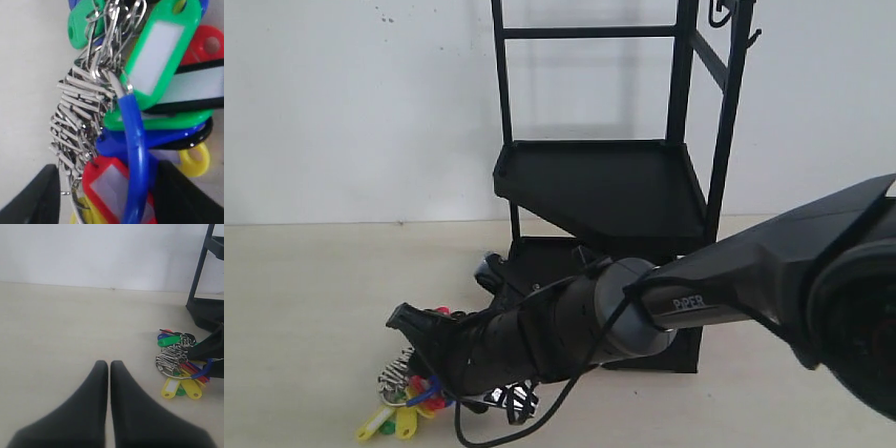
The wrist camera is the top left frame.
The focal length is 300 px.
From the end effector fingertips to the red tag near (x=114, y=193) it is 0.5 cm.
